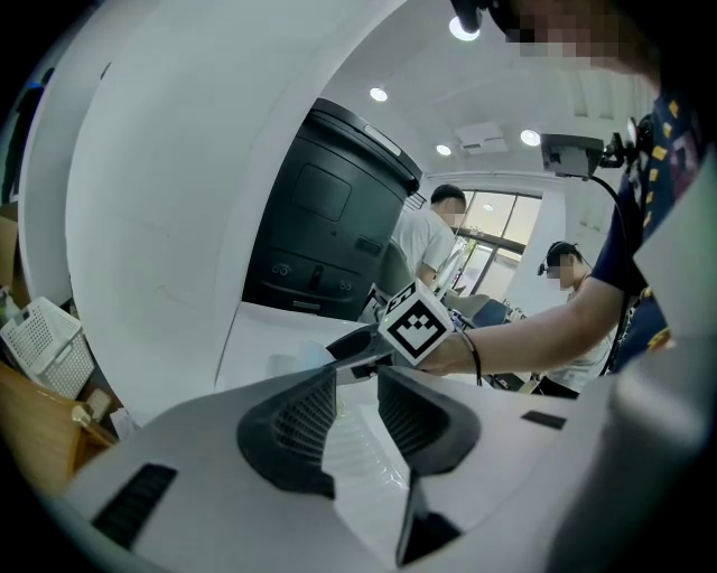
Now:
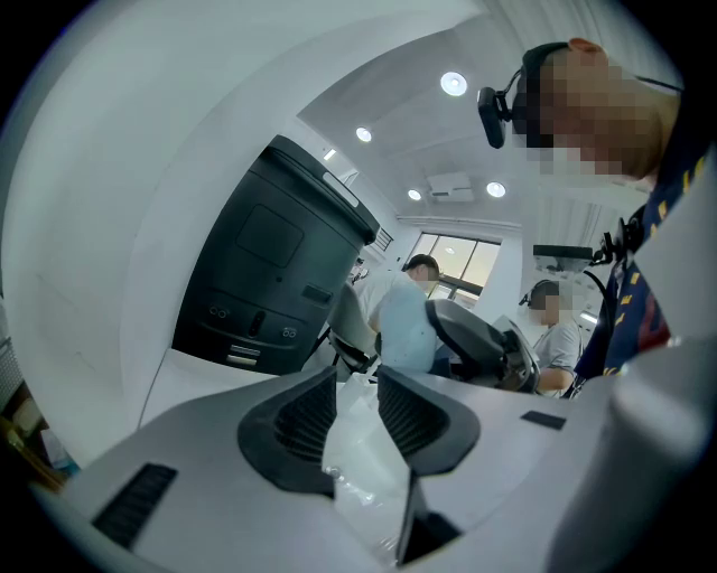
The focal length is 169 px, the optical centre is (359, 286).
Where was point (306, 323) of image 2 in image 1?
[360, 276]
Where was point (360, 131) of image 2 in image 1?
[374, 91]
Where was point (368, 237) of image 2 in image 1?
[411, 187]
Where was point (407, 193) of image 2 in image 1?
[435, 149]
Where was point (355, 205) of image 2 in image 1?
[398, 153]
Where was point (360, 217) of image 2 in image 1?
[403, 166]
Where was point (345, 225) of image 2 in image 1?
[389, 177]
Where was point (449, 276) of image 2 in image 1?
[489, 235]
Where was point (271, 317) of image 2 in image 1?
[328, 270]
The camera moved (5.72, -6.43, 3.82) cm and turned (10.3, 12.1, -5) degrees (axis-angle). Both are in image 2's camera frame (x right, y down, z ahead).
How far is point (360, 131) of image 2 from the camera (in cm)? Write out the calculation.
Match in image 1: (374, 91)
Lens distortion: too large to triangulate
Depth ≈ 400.0 cm
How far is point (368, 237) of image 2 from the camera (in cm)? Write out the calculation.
Match in image 1: (411, 187)
Lens distortion: too large to triangulate
Depth ≈ 61.7 cm
